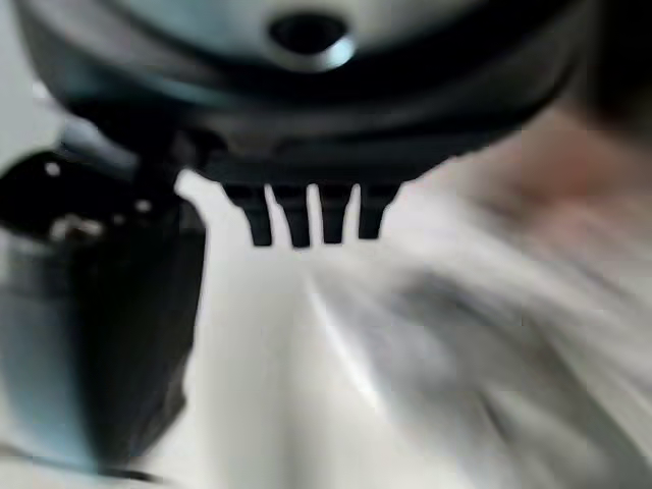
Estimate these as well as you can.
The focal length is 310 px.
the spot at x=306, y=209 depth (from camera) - 0.11 m
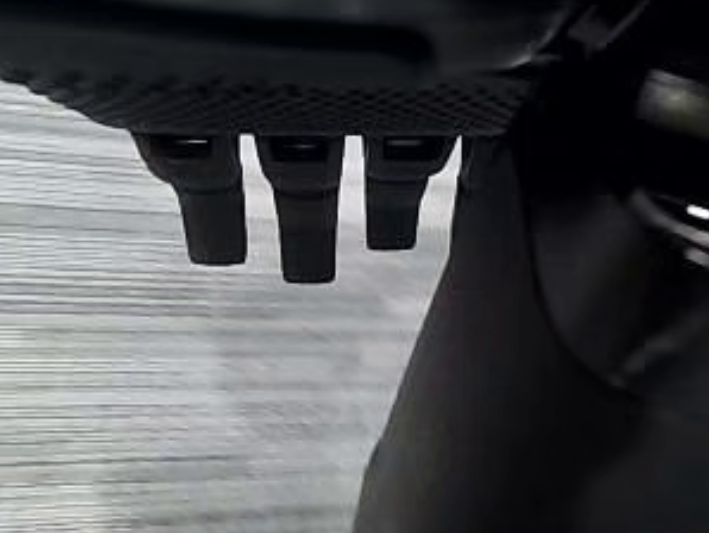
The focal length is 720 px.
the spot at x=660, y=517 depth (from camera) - 0.07 m
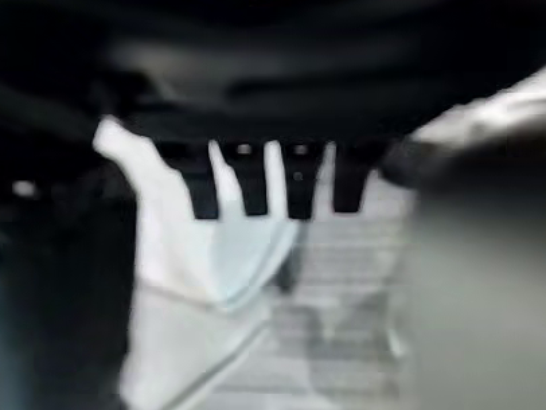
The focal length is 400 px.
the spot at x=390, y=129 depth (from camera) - 0.07 m
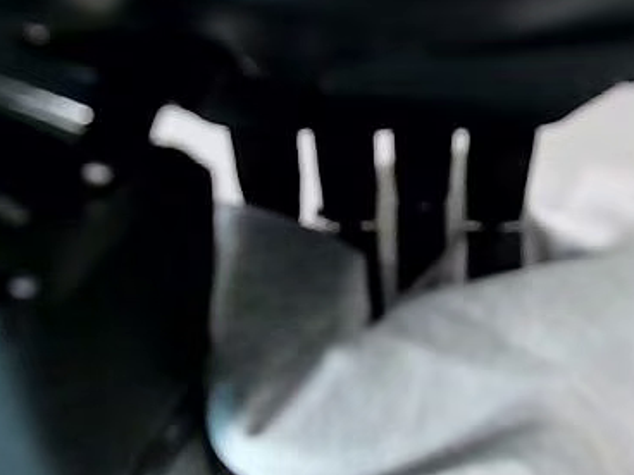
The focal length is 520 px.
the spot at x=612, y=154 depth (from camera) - 0.14 m
